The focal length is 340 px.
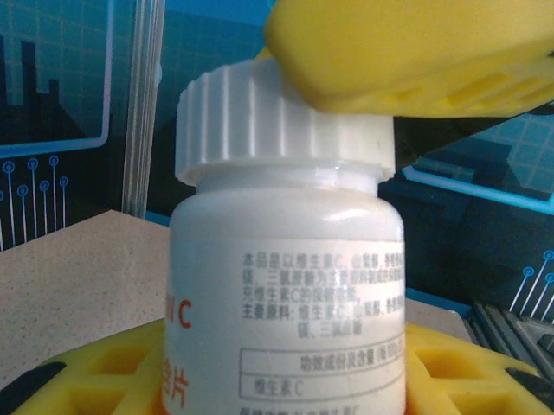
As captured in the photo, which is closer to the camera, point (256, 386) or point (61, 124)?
point (256, 386)

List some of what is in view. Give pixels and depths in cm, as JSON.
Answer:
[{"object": "white pill bottle", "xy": [285, 285], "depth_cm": 4.6}, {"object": "ribbed white cap", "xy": [278, 130], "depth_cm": 5.0}]

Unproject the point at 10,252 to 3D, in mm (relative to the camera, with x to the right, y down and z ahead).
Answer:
(-394, 67, 493)

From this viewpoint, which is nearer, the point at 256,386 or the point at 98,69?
the point at 256,386

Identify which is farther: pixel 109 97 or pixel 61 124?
pixel 109 97

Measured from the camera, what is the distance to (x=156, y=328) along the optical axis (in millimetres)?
75

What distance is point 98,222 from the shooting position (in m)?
0.641

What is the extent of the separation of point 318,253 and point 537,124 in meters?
0.663

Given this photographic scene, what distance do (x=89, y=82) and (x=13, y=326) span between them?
397 millimetres

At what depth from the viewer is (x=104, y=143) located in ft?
2.091

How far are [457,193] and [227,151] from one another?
631 millimetres

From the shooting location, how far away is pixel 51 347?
35.0cm

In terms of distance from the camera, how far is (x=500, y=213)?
0.582 m

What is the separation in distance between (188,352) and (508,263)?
70.0cm

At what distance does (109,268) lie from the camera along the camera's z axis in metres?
0.506

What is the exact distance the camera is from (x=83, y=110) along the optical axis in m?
0.569

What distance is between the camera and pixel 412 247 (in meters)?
0.632

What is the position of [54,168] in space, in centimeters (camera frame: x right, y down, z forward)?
(-36.2, -6.3, 54.4)
